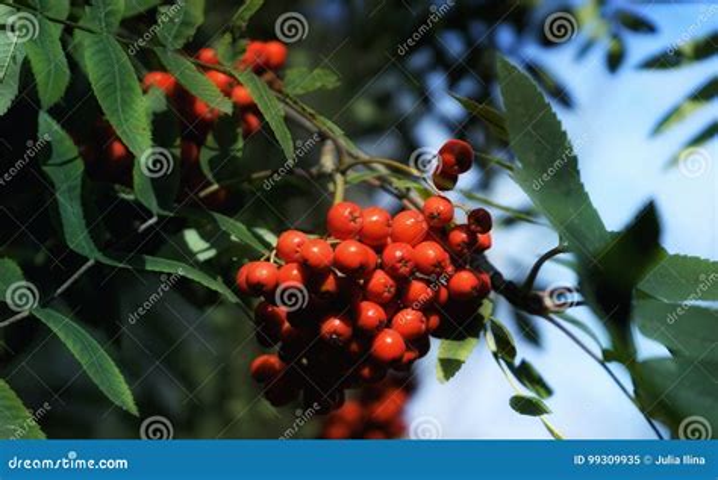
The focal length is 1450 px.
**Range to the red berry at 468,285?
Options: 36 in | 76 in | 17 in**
17 in

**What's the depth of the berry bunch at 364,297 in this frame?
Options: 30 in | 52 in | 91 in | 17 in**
17 in

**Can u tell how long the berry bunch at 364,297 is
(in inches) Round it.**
3 in

